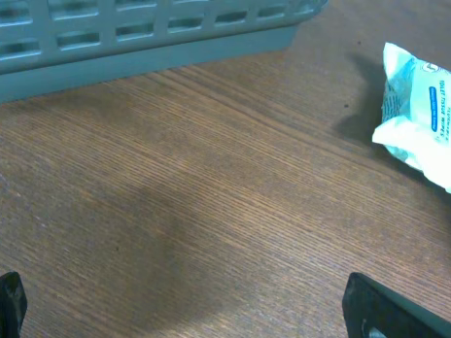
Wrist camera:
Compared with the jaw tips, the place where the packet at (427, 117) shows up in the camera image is higher.
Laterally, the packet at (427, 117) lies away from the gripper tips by 0.171m right.
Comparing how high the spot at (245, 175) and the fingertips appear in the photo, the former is higher.
